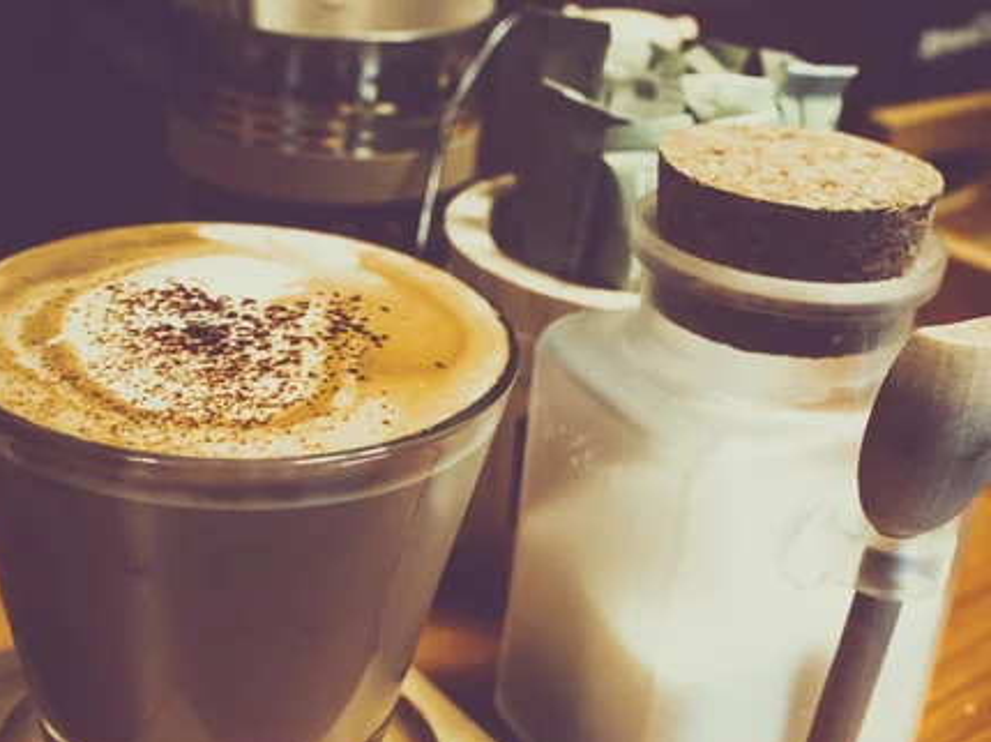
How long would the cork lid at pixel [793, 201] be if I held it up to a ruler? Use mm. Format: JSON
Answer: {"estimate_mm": 43}
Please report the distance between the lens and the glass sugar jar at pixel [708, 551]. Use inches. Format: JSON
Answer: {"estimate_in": 13.5}
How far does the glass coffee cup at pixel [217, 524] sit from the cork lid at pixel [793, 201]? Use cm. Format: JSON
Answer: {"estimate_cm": 10.4}
